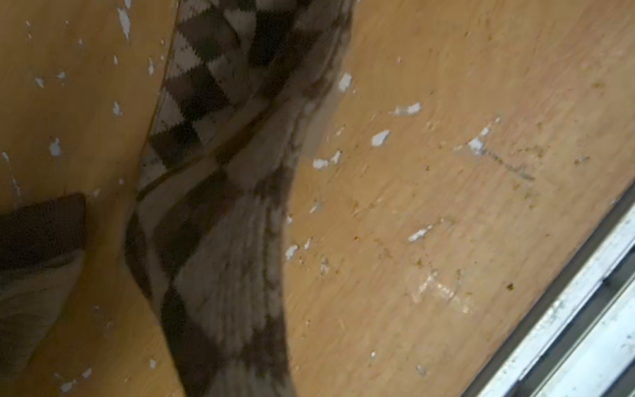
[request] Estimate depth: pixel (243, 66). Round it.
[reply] The camera is 8 inches from pixel (243, 66).
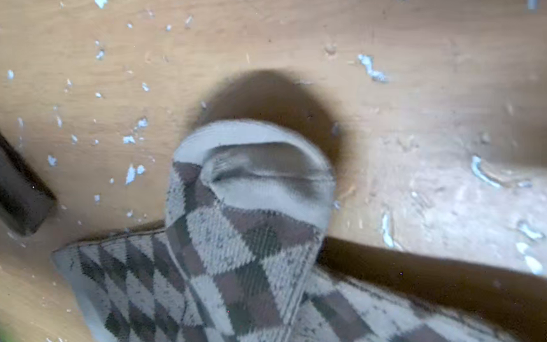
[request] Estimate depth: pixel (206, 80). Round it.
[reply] The camera is 7 inches from pixel (206, 80).
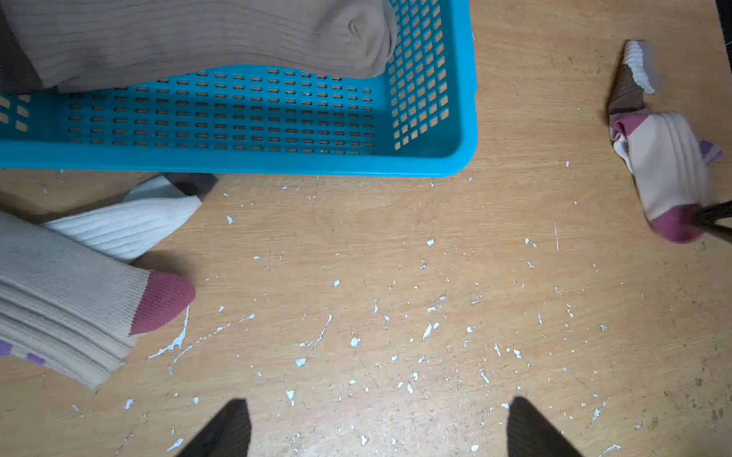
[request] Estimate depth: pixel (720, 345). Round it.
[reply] The camera is 18 inches from pixel (720, 345).
